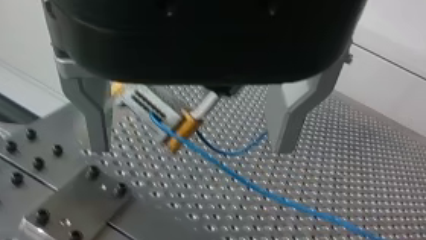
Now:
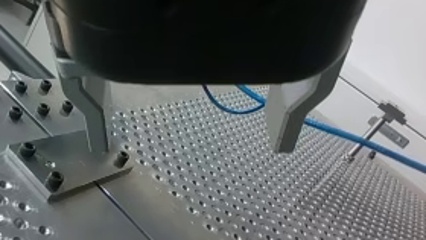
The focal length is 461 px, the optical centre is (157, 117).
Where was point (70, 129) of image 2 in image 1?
[70, 175]
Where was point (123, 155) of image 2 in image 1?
[122, 186]
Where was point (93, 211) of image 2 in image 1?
out of view
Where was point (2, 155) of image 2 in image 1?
[22, 229]
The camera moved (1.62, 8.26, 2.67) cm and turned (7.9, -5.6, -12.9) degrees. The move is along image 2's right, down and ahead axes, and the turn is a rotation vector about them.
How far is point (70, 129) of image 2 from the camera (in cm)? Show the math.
Same point in image 1: (70, 175)
Lens distortion: small
Corrected for the turn = (70, 175) rotated by (-7.9, 5.6, 12.9) degrees = (96, 223)
Parallax in y = 223 - 129 = 94 px
Pixels from centre = 223 - 117 = 106 px
Depth = (focal length · move down - pixels from centre · move ahead) / parallax = (461 · 8.26 - 106 · 2.67) / 94 = (3807.86 - 283.02) / 94 = 3524.84 / 94 = 37.5 cm
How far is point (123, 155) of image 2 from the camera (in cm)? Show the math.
Same point in image 1: (122, 186)
Lens distortion: small
Corrected for the turn = (122, 186) rotated by (-7.9, 5.6, 12.9) degrees = (144, 247)
Parallax in y = 247 - 155 = 92 px
Pixels from centre = 247 - 117 = 130 px
Depth = (focal length · move down - pixels from centre · move ahead) / parallax = (461 · 8.26 - 130 · 2.67) / 92 = (3807.86 - 347.1) / 92 = 3460.76 / 92 = 37.6 cm
